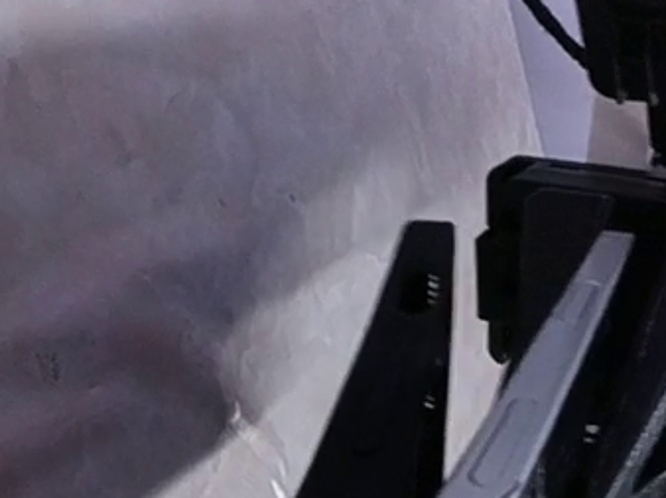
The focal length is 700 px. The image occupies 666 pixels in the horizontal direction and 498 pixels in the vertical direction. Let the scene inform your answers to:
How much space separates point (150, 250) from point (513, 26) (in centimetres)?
53.3

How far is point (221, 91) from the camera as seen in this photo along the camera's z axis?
20.0cm

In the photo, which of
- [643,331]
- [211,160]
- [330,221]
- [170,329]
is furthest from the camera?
[330,221]

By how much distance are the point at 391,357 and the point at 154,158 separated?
10.1cm

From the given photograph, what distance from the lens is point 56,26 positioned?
5.75 inches

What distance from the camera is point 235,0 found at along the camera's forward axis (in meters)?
0.212

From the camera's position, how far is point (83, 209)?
0.486 feet

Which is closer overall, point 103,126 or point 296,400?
point 103,126

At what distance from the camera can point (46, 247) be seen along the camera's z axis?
0.451 feet

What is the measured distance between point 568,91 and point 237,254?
0.509 meters

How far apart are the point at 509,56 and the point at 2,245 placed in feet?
1.638

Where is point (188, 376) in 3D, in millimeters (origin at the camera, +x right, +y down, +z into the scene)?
(-36, 31, 170)

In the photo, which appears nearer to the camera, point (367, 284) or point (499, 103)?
point (367, 284)

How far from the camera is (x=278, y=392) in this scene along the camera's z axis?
0.203 metres

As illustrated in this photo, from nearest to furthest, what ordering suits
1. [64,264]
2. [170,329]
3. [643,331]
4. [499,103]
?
[643,331] < [64,264] < [170,329] < [499,103]

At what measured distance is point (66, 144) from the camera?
146mm

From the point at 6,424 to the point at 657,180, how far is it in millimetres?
158

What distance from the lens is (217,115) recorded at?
0.647 ft

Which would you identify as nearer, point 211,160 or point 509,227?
point 509,227

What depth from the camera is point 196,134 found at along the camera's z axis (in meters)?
0.187

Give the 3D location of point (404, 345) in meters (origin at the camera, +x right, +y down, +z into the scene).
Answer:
(0.010, 0.013, 0.095)

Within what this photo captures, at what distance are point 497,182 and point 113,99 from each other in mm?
98

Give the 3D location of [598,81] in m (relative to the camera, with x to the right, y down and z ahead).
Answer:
(0.058, -0.038, 0.143)
